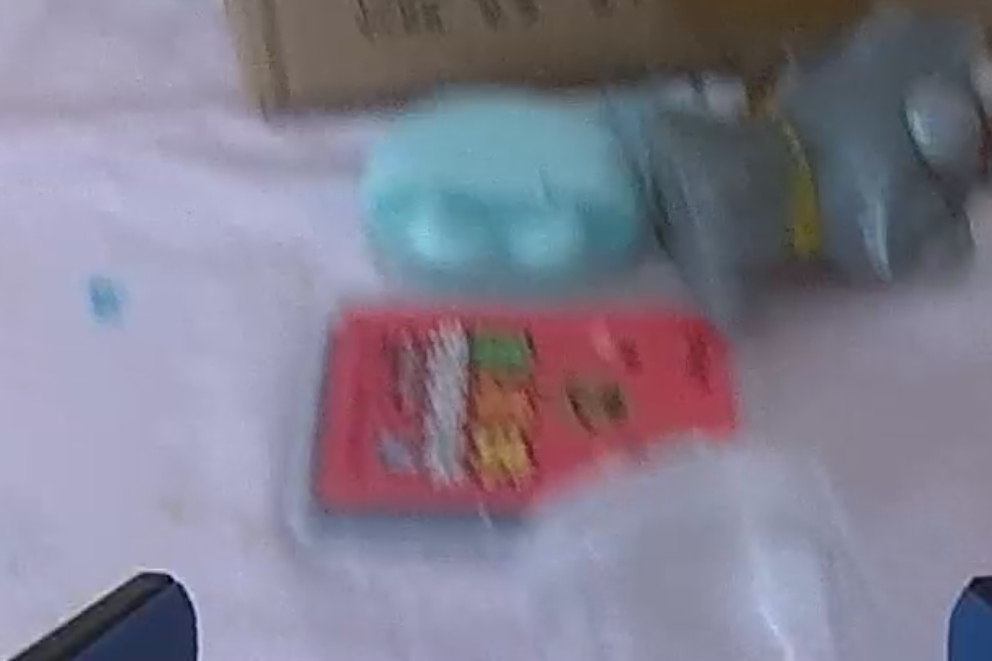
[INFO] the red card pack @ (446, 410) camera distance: 0.223 meters.
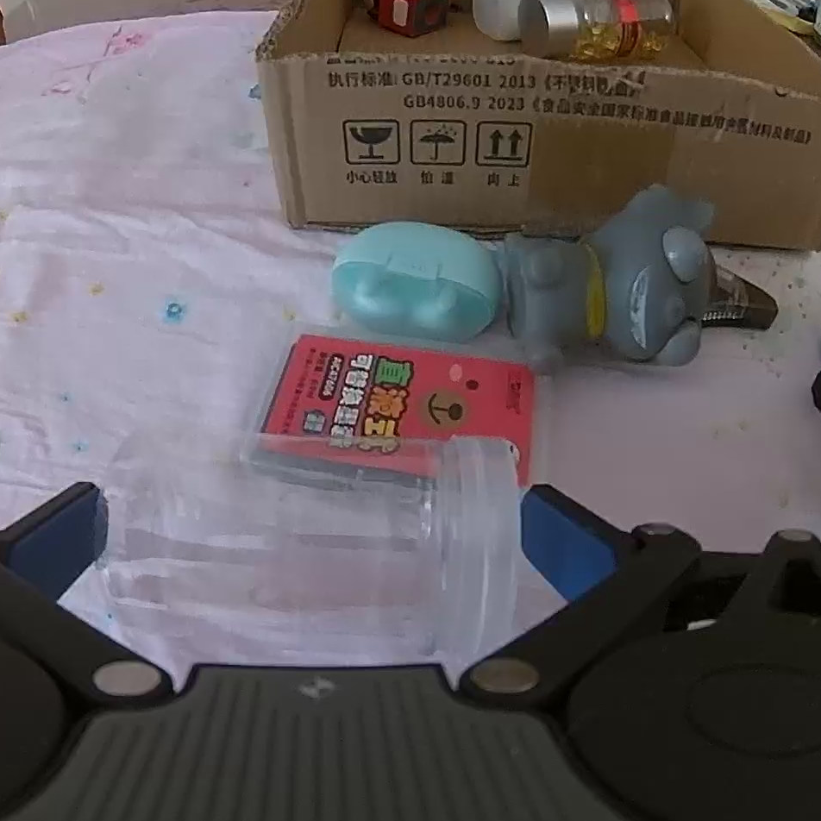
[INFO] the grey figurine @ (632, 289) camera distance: 0.170 meters.
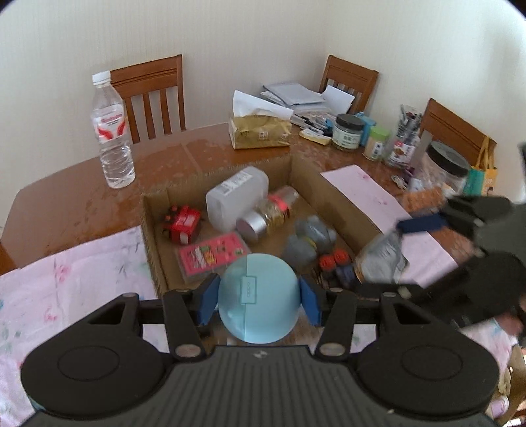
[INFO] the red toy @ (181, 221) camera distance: 0.304 meters.
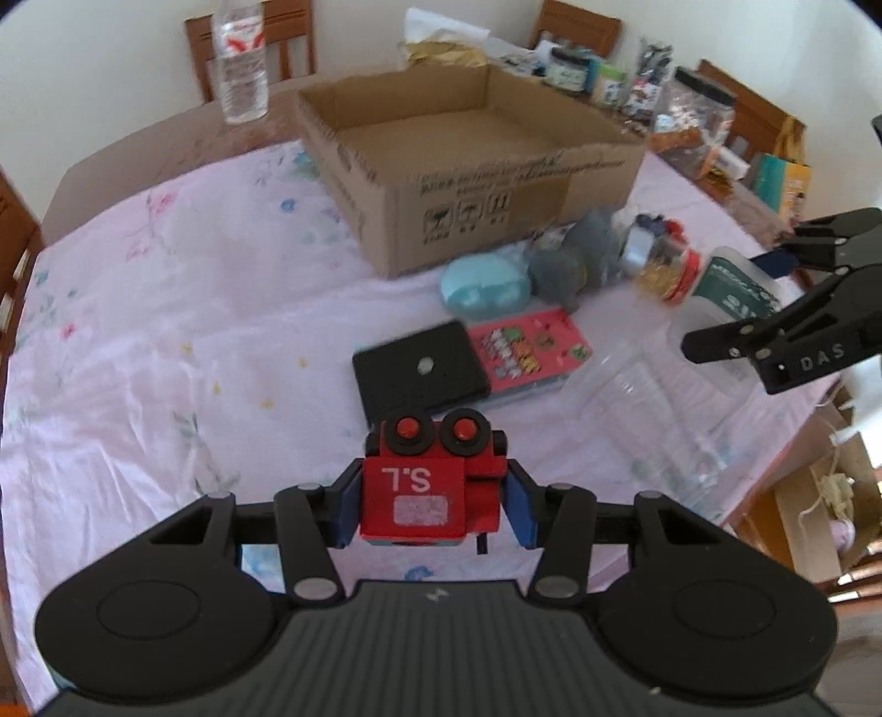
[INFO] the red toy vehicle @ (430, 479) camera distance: 0.131 meters.
